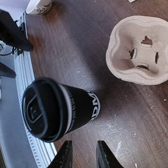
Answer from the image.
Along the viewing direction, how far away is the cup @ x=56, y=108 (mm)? 127 mm
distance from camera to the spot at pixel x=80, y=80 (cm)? 25.5 cm
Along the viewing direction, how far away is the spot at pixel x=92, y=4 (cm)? 26.4 cm
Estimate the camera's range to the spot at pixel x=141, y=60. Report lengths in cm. 18.6 cm
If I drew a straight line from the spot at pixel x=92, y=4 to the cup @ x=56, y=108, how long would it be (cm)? 27.9 cm
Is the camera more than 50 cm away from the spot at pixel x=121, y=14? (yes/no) no
